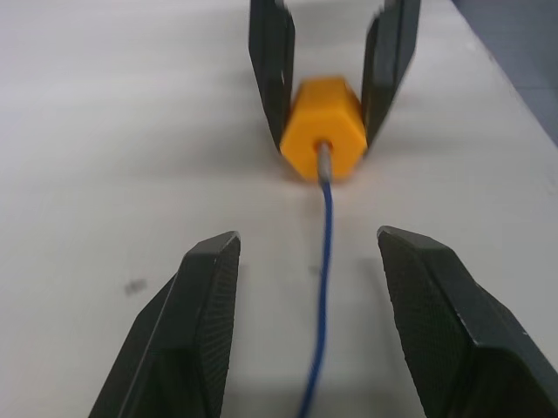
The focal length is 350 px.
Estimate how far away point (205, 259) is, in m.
0.074
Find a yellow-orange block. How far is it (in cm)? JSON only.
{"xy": [326, 108], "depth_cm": 11.9}
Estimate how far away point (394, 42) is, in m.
0.118
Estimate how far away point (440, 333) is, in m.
0.063
